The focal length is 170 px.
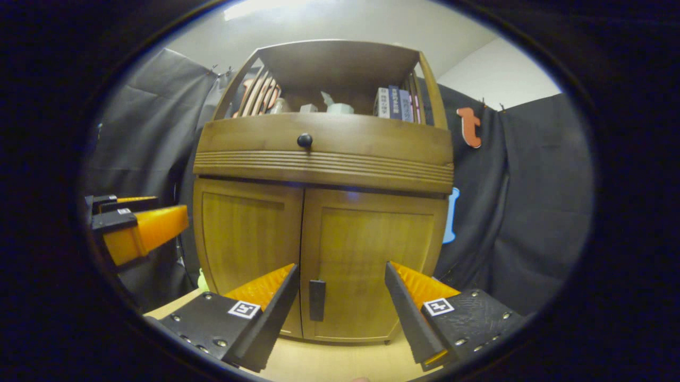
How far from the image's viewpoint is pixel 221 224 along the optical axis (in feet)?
0.928

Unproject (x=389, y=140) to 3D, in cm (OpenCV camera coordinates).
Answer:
(8.2, -10.4, 26.8)

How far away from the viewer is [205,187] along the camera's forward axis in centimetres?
28.3

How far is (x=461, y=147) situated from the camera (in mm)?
733

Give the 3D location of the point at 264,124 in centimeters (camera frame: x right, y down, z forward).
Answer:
(-14.8, -15.4, 28.1)

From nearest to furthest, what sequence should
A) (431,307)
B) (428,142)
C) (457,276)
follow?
(431,307), (428,142), (457,276)

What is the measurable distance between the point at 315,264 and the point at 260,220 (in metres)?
0.134

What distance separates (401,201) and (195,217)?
17.25 inches

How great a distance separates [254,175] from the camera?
0.272m

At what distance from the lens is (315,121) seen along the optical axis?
27.7 centimetres

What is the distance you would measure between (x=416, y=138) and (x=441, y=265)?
843mm

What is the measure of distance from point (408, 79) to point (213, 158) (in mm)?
790

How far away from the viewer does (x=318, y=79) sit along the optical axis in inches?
24.16

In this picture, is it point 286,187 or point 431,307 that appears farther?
point 286,187

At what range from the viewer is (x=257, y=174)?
0.889 ft

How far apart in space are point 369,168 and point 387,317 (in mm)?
365

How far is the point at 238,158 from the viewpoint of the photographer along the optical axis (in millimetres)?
276

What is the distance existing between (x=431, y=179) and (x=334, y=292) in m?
0.295

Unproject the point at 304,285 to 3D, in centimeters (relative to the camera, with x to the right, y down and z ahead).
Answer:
(-7.0, 19.7, 28.0)

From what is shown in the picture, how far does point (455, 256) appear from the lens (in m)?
0.720

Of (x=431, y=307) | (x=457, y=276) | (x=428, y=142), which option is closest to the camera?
(x=431, y=307)

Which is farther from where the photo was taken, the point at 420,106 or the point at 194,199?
the point at 420,106
